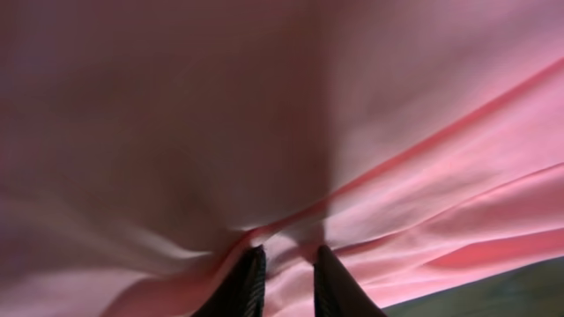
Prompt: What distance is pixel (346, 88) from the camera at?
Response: 0.074 m or so.

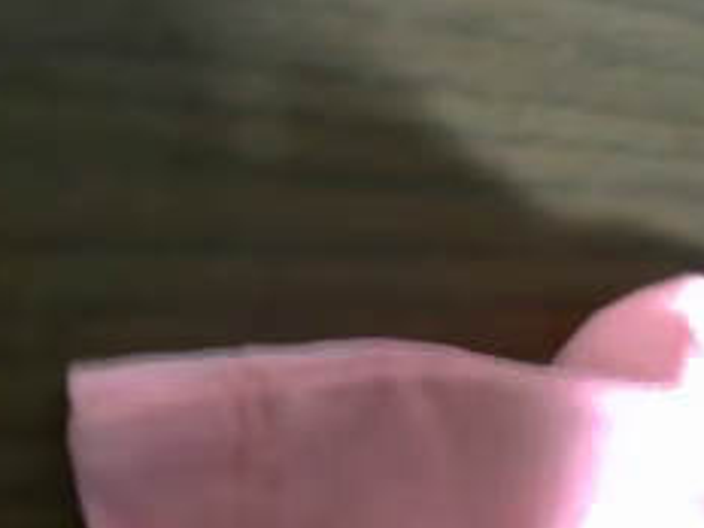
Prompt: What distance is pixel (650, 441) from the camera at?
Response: 0.122 m or so.

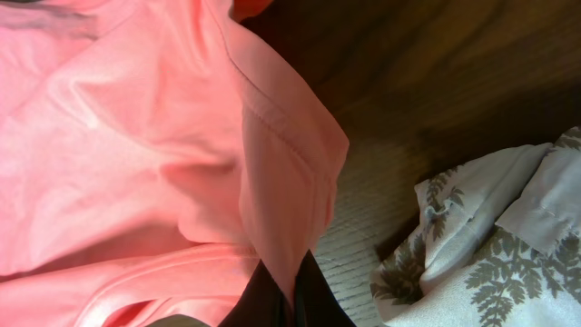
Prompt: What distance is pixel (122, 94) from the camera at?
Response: 0.208 m or so.

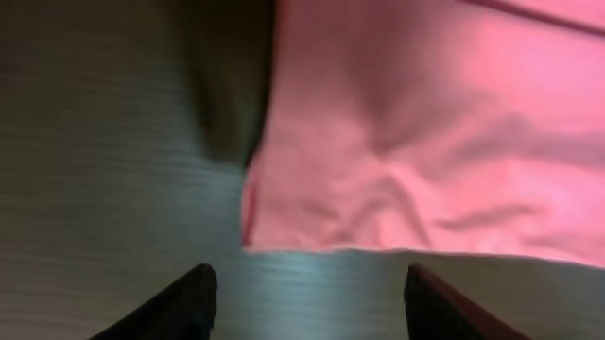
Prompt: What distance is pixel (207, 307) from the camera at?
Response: 0.089 m or so.

